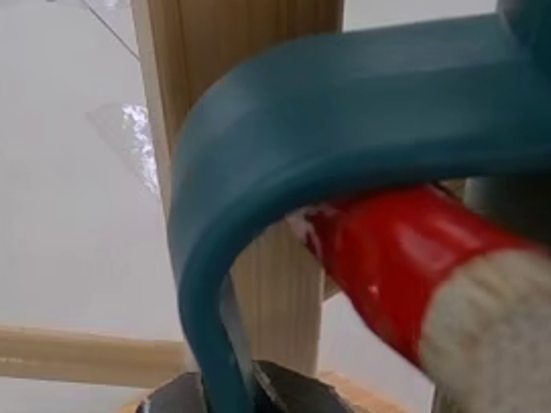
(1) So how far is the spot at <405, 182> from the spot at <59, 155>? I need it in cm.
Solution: Around 29.8 cm, point to point.
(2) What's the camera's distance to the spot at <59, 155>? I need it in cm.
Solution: Around 34.4 cm.
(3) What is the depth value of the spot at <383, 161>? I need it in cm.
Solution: It's 6.4 cm away.
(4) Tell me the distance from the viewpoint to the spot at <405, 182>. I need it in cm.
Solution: Roughly 6.5 cm.
